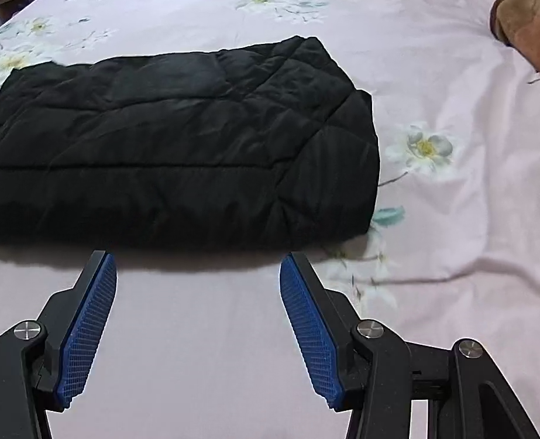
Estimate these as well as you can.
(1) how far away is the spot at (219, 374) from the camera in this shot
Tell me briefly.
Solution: 27.6 cm.
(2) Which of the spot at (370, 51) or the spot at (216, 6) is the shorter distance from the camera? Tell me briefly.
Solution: Going with the spot at (370, 51).
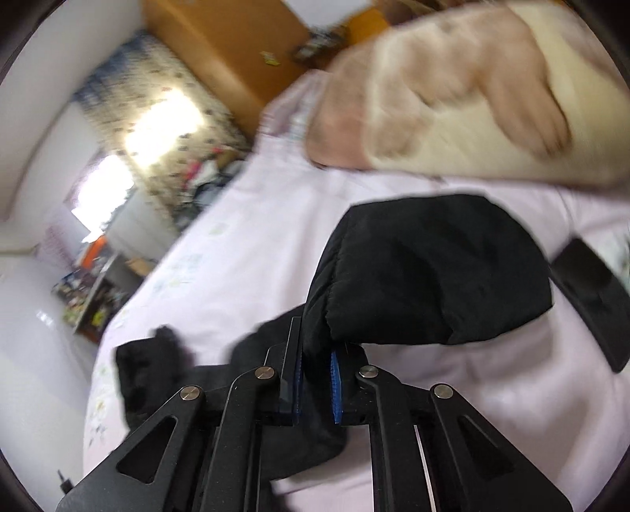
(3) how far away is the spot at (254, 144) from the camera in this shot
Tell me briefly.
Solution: 161.1 cm.
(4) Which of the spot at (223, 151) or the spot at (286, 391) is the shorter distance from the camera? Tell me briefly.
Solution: Going with the spot at (286, 391).
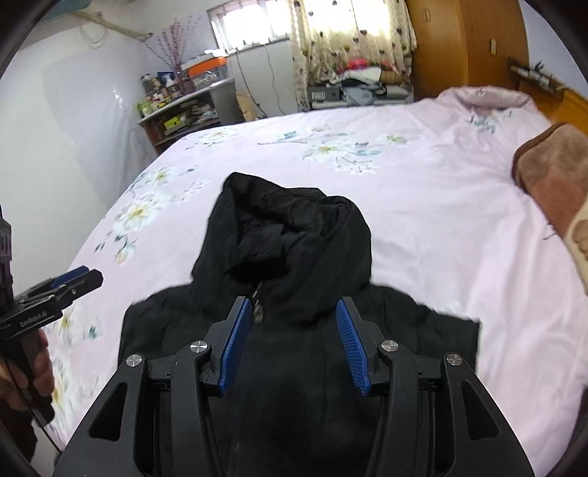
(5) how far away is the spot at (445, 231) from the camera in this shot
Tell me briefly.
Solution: 32.6 cm.
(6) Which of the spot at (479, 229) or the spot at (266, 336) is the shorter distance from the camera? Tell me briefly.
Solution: Going with the spot at (266, 336).
